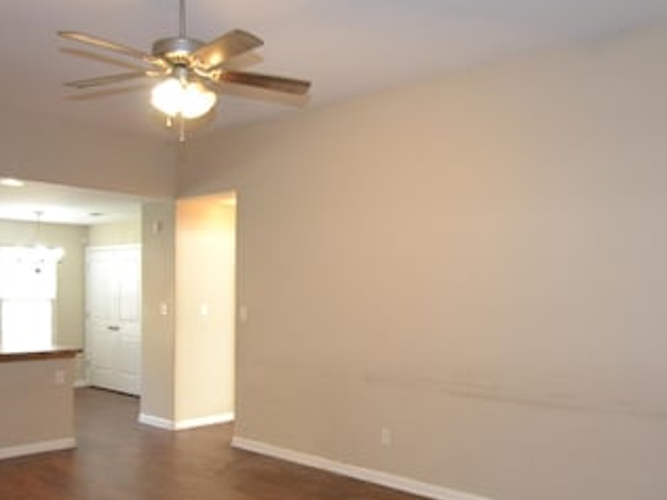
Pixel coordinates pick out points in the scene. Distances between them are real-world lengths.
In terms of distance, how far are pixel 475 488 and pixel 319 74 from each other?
2945 mm

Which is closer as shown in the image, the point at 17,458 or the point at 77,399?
the point at 17,458

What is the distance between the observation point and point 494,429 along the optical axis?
13.9 feet

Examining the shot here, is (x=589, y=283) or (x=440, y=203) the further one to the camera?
(x=440, y=203)

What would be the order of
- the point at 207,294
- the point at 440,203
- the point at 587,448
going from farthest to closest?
the point at 207,294
the point at 440,203
the point at 587,448

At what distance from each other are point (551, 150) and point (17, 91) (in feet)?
12.5

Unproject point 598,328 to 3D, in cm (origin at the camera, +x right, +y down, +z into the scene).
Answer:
(152, 46, 382)

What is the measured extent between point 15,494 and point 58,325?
5.43m

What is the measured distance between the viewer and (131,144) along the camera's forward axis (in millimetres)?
6333

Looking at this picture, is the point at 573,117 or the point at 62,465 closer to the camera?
the point at 573,117

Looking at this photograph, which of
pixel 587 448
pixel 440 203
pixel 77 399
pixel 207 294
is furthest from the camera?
pixel 77 399

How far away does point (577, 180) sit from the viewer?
3989 millimetres

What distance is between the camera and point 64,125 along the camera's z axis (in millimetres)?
5830

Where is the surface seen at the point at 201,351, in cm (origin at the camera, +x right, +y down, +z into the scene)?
(-135, 105, 676)

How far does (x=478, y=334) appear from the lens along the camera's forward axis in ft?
14.3

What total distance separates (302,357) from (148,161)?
2.50 m

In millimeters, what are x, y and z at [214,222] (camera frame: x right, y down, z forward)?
(-1235, -265, 6974)

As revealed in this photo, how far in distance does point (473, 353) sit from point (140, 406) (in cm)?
448

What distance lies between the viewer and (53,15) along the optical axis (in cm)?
367

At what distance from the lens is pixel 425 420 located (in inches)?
181

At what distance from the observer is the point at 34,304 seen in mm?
9352

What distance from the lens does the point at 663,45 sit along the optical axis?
12.2 ft

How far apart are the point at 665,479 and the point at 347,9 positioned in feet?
9.89
